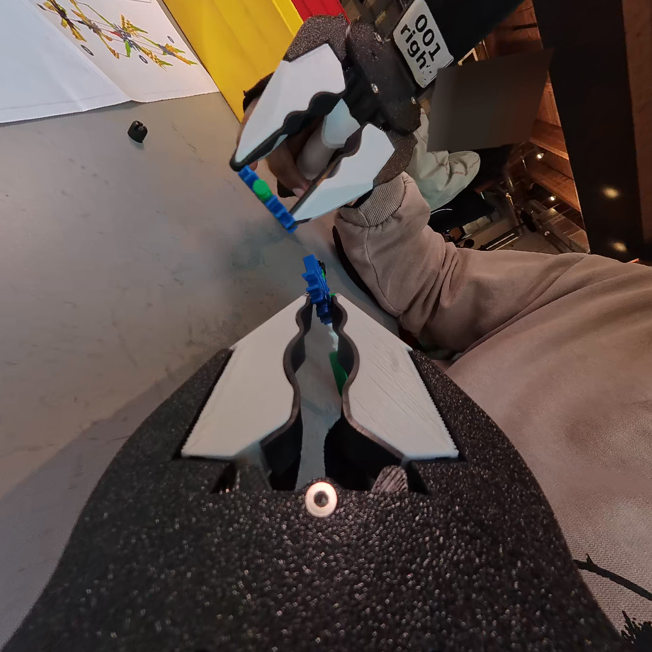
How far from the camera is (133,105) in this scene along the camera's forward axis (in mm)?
199

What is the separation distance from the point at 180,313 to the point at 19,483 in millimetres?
89

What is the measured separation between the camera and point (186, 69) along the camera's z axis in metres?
0.285

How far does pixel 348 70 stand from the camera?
0.171 meters

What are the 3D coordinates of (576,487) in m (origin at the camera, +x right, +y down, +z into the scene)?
(0.201, 0.130, 0.220)

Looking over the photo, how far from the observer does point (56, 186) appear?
131mm

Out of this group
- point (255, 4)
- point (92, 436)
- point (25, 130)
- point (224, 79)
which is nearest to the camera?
point (92, 436)

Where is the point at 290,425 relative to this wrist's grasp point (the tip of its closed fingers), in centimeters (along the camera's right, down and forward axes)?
(-0.9, 4.0, -8.3)

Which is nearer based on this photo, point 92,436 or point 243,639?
point 243,639

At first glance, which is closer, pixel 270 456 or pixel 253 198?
pixel 270 456

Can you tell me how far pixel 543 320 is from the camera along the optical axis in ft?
1.057

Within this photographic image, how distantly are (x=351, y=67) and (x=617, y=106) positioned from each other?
4710 millimetres

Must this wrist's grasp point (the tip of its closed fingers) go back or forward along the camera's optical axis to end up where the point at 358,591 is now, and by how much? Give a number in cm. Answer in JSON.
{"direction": "back", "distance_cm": 11.1}

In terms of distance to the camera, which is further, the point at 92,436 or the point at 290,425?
the point at 92,436

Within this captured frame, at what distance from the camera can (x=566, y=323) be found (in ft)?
0.995

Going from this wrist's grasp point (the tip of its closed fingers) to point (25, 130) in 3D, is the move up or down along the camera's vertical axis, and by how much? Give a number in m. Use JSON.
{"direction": "up", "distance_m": 0.080}

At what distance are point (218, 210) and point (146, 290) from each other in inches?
4.26

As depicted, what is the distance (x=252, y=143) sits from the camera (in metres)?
0.127

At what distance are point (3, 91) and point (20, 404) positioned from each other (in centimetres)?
15.4

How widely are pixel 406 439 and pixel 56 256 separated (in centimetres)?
15.6

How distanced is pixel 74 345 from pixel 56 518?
60 mm

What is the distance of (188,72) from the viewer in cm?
28.7

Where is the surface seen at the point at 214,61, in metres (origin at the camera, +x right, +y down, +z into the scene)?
(-0.127, -0.302, 0.313)

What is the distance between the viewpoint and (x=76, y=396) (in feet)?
0.337

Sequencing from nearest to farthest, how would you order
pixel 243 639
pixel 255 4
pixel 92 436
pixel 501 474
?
pixel 243 639 → pixel 501 474 → pixel 92 436 → pixel 255 4

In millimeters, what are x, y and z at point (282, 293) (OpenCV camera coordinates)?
(-38, -29, 239)

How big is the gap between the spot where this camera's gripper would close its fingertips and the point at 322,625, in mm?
127
